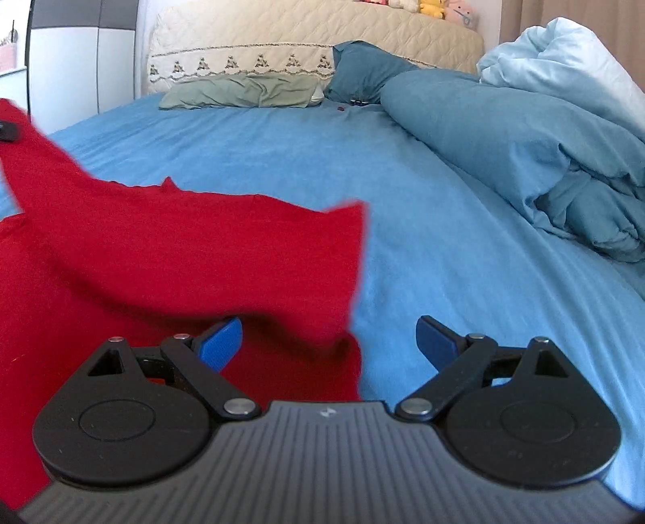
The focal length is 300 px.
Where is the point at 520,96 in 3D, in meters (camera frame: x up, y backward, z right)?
(0.235, -0.346, 0.282)

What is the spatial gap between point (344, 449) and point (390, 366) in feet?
0.346

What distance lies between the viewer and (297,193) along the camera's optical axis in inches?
12.54

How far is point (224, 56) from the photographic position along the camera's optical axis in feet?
3.913

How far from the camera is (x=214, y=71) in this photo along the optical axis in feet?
4.012

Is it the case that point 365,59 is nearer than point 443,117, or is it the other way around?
point 443,117

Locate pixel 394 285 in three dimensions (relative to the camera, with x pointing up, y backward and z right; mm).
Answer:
(-22, -200, 42)

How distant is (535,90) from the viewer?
1.208 feet

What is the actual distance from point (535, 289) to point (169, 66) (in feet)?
5.720

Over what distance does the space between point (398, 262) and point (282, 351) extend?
11.8 centimetres

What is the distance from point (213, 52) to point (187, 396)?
162.4 cm

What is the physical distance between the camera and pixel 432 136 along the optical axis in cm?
55.0

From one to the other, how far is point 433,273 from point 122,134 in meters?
0.798

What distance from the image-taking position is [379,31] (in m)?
1.143

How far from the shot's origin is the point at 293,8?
109.8cm

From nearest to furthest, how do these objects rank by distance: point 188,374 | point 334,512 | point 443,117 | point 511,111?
point 334,512, point 188,374, point 511,111, point 443,117

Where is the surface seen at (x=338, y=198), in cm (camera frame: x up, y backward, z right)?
(5.6, -31.2, 0.6)

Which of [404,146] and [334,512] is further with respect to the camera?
[404,146]

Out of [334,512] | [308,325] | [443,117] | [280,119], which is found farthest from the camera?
[280,119]

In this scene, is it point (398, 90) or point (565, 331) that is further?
point (398, 90)

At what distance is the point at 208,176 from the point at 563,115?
1.518 ft

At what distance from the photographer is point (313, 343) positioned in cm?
13.5

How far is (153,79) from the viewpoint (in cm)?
122.0
